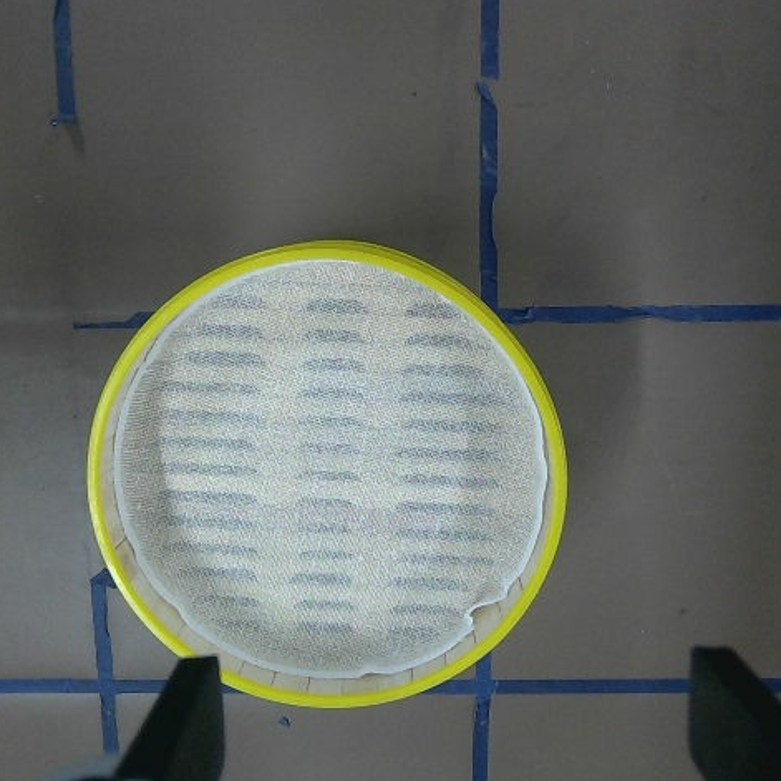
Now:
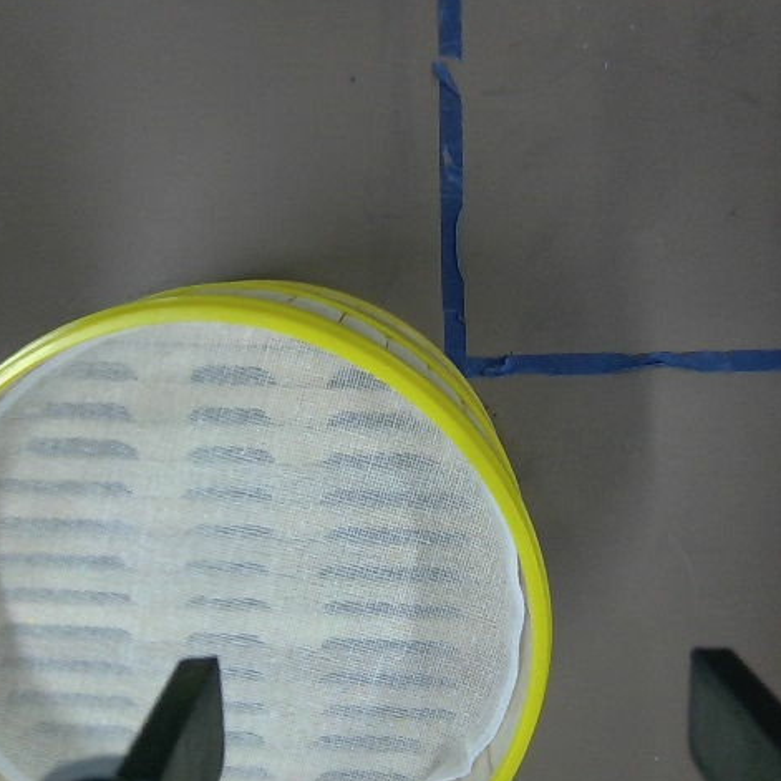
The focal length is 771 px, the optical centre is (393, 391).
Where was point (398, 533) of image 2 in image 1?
[455, 423]
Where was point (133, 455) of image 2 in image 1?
[263, 364]
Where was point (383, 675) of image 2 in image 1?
[441, 531]
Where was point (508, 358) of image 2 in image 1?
[530, 309]
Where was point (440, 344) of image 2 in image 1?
[479, 296]
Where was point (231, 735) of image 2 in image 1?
[328, 576]
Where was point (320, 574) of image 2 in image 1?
[397, 453]
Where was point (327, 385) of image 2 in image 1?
[405, 314]
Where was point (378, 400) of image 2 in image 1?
[442, 325]
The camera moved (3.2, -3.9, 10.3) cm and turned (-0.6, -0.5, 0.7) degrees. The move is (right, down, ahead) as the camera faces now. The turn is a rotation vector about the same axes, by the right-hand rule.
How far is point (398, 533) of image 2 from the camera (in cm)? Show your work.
Match in image 1: (455, 423)
Lens distortion: small
Corrected for the turn = (455, 423) rotated by (0.6, 0.5, -0.7) degrees = (462, 414)
Disparity in y = 414 − 533 = -119 px
Pixels from centre = 414 − 391 = 23 px
Depth = (focal length × move down − pixels from centre × move ahead) / disparity = (771 × (-3.9) − 23 × 10.3) / (-119) = (-3006.9 − 236.9) / (-119) = -3243.8 / (-119) = 27.3 cm
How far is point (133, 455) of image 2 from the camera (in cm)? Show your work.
Match in image 1: (263, 364)
Lens distortion: small
Corrected for the turn = (263, 364) rotated by (0.6, 0.5, -0.7) degrees = (269, 358)
Disparity in x = 269 − 133 = 136 px
Pixels from centre = 269 − 393 = -124 px
Depth = (focal length × move right − pixels from centre × move ahead) / disparity = (771 × 3.2 − (-124) × 10.3) / 136 = (2467.2 − (-1277.2)) / 136 = 3744.4 / 136 = 27.5 cm
